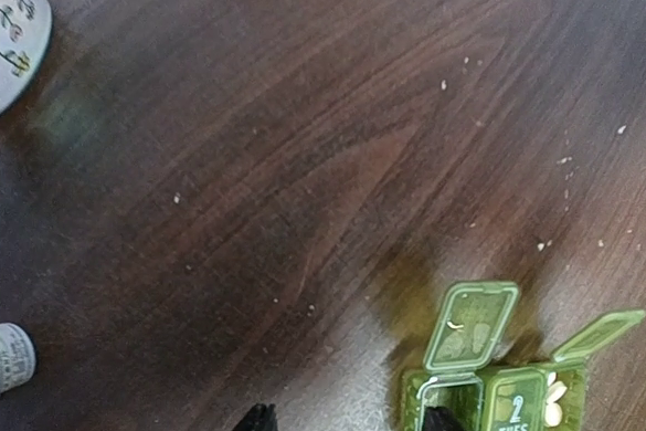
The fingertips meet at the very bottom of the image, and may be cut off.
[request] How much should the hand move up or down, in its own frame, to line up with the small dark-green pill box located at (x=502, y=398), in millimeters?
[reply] Down 27 millimeters.
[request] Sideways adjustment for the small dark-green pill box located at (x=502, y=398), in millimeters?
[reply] Right 61 millimeters.
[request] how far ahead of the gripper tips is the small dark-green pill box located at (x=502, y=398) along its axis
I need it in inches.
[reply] 1.1 inches.
